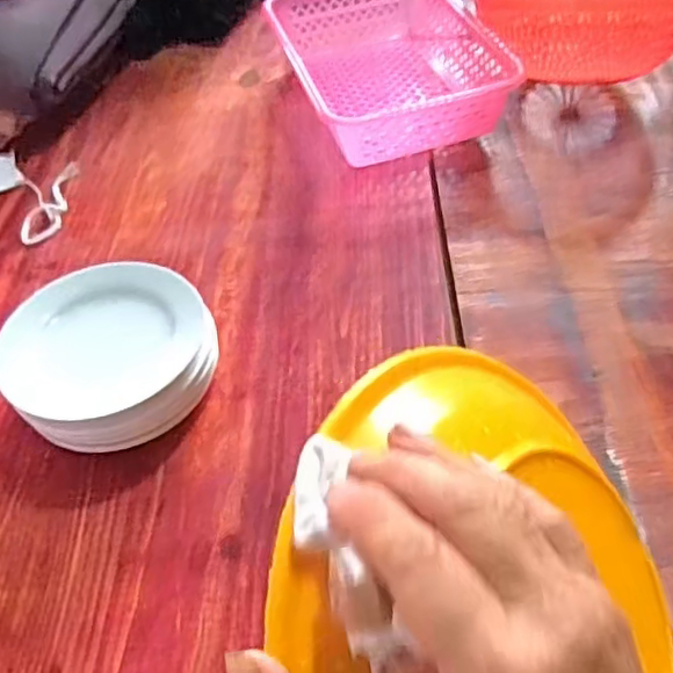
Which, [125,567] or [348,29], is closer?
[125,567]

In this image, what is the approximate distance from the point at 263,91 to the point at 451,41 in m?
0.231

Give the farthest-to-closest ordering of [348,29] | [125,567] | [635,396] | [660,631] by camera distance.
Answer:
[348,29]
[635,396]
[125,567]
[660,631]

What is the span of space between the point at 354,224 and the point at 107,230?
0.800ft

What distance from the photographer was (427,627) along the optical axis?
194 millimetres

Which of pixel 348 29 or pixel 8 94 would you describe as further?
pixel 348 29

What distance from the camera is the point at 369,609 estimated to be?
206 mm

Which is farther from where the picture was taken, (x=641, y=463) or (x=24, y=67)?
(x=24, y=67)

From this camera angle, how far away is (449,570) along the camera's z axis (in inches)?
7.85

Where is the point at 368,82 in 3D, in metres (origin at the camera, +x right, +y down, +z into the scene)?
(0.039, -0.306, 0.859)

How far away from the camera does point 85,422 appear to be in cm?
49.6

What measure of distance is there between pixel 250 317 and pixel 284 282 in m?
0.050

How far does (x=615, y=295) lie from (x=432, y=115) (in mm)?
253

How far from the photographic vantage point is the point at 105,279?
0.544m

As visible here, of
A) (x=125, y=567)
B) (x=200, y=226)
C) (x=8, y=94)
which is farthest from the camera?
(x=8, y=94)

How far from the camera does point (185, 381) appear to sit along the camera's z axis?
0.522 metres

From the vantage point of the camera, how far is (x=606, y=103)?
839mm

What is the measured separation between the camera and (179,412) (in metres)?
0.523

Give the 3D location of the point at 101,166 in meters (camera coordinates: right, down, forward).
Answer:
(-0.256, -0.185, 0.787)

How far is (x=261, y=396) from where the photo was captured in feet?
1.844

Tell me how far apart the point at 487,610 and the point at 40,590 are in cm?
37.6

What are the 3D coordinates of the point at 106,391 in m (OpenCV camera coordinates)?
(-0.159, 0.038, 0.503)

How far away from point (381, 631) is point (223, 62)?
858 mm
